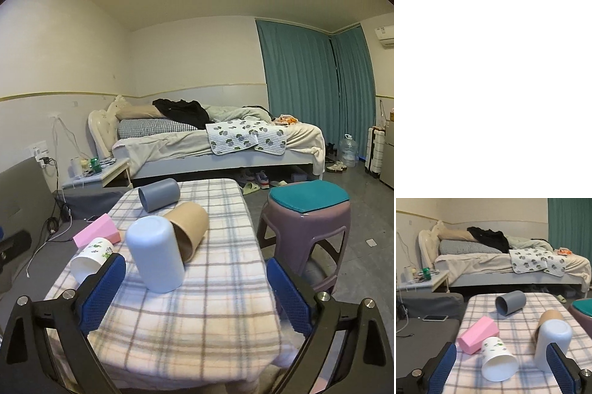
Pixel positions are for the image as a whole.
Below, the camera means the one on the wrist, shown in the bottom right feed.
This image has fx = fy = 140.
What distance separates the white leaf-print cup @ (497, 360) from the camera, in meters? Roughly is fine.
roughly 0.25 meters

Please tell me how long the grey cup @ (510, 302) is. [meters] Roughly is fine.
roughly 0.12 meters

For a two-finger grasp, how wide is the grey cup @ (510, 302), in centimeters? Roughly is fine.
roughly 7 centimeters

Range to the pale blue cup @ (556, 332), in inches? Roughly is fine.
roughly 10 inches

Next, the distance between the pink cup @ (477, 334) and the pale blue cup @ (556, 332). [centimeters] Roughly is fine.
roughly 18 centimeters

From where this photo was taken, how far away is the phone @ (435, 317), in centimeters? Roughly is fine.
roughly 85 centimeters

